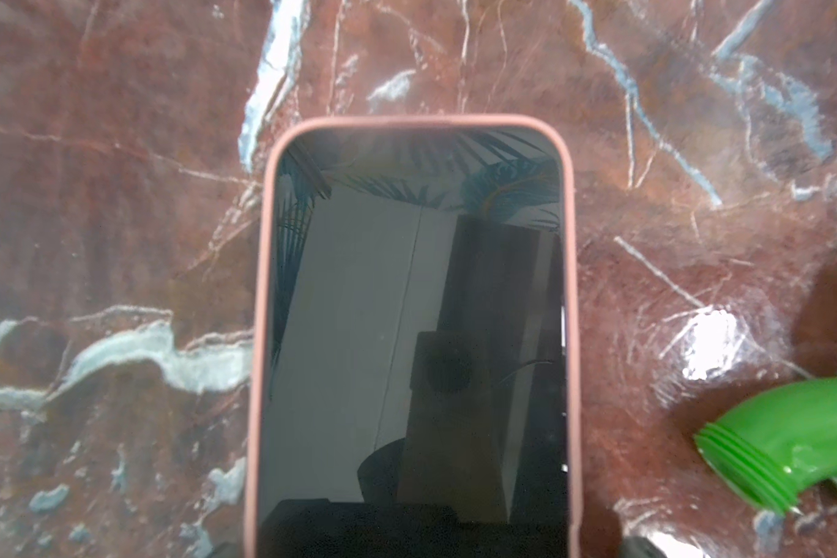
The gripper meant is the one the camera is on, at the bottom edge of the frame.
Operator: what's the side-to-side gap from the fingers to the pink-cased phone
Measure in metres.
Robot: 0.012 m to the left.
Operator: If we only count the gripper's forward direction, how far is the pink-cased phone from the fingertips? Measure in metres.
Robot: 0.049 m.
Operator: Is moving up or moving down in the wrist cam view what aims the gripper at the pink-cased phone?
Robot: Up.
